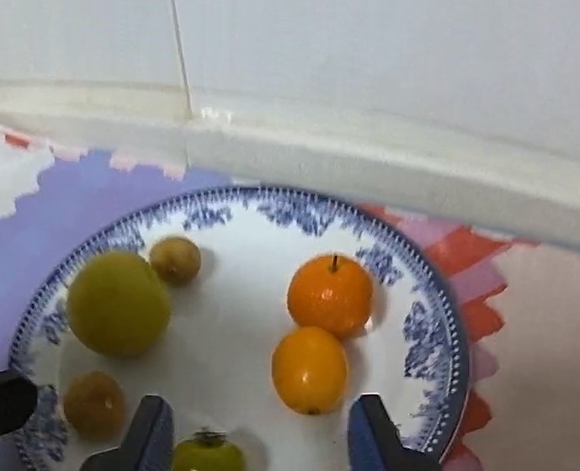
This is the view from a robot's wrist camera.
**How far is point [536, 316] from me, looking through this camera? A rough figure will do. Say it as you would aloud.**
Ten inches.

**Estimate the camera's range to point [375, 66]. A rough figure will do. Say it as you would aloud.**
Eleven inches.

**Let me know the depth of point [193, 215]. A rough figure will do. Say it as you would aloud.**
Twelve inches.

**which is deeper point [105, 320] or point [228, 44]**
Point [228, 44].

